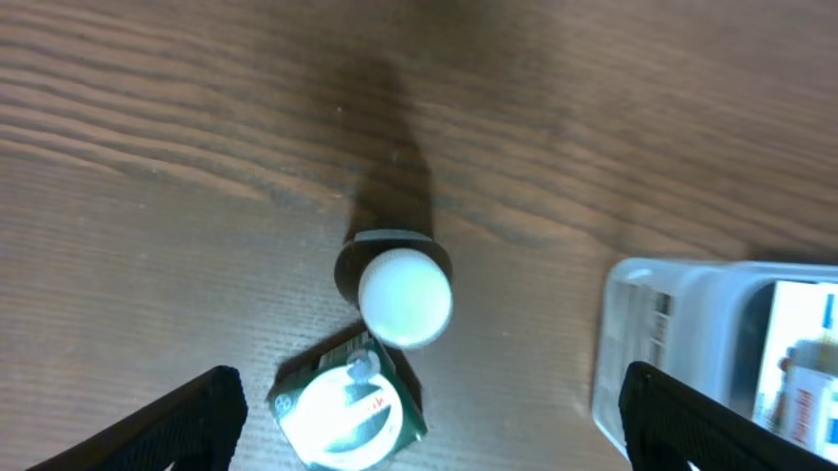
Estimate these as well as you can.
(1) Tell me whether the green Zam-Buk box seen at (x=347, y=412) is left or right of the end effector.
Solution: Left, I think.
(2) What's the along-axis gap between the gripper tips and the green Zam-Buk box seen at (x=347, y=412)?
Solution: Looks like 3 inches.
